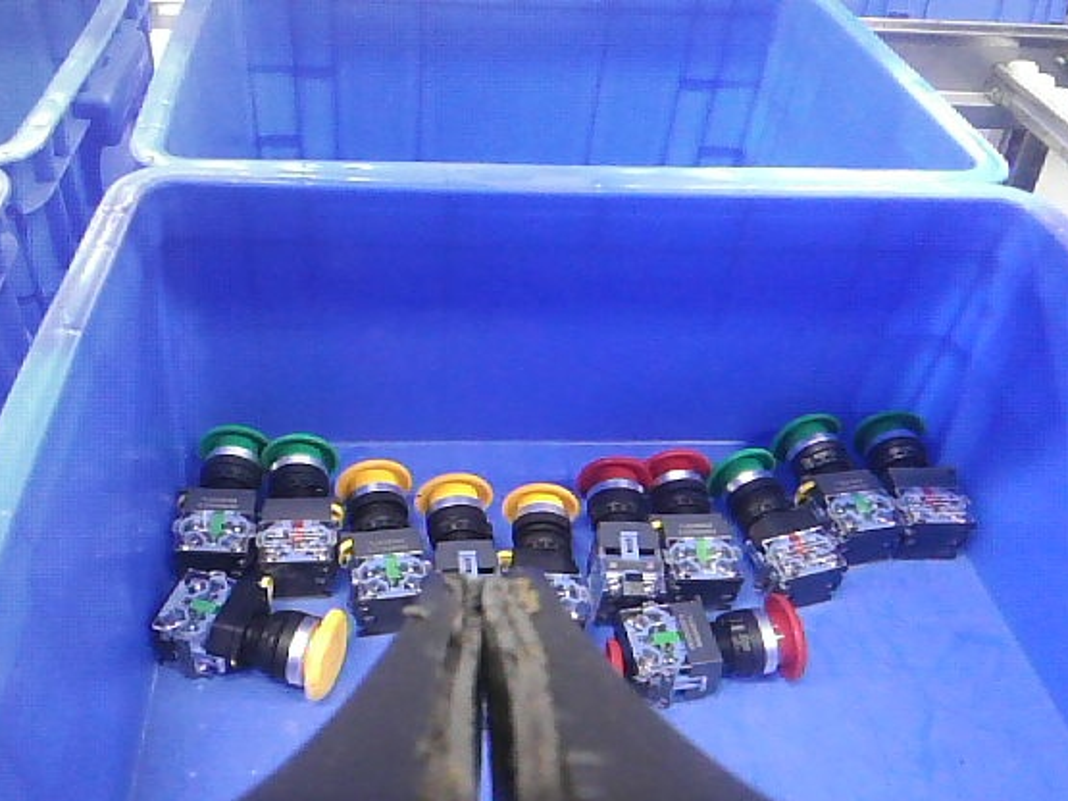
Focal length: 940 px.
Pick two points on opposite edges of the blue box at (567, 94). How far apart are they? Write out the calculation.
True size ≈ 42.7 cm
Endpoints: (149, 94), (936, 94)
Size in the image = 936 - 149 = 787 px
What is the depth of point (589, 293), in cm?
46.2
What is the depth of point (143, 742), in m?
0.379
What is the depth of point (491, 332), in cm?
47.3
